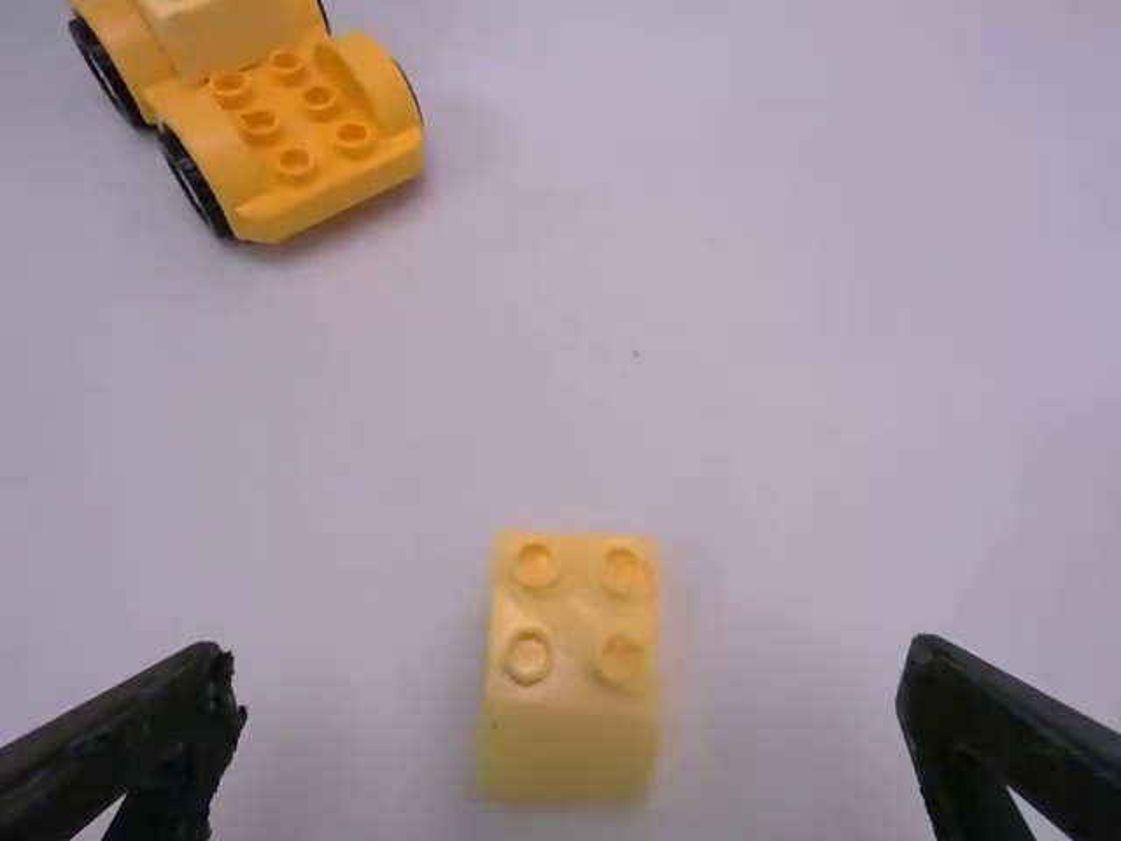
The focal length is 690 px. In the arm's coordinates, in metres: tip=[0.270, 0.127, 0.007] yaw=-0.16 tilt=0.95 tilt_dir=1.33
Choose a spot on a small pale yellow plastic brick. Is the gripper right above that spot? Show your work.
Small pale yellow plastic brick: at (575, 664)
Where the gripper would land: (550, 702)
Gap right in the image: about 0.005 m
Gap up in the image: about 0.007 m
Image right, in the arm's axes = (cos(yaw), sin(yaw)) = (cos(-0.16), sin(-0.16)) = (0.987, -0.159)
Image up, in the arm's axes = (-sin(yaw), cos(yaw)) = (0.159, 0.987)
Move = gap right * image right + gap up * image up = 0.005 * (0.987, -0.159) + 0.007 * (0.159, 0.987) = (0.006, 0.006) m
Goal = tip + move = (0.270, 0.127) + (0.006, 0.006) = (0.276, 0.133) m
Distance to move = sqrt(0.006^2 + 0.006^2) = 0.008 m
Lined up (within 0.02 m)? 0.008 < 0.02, so yes
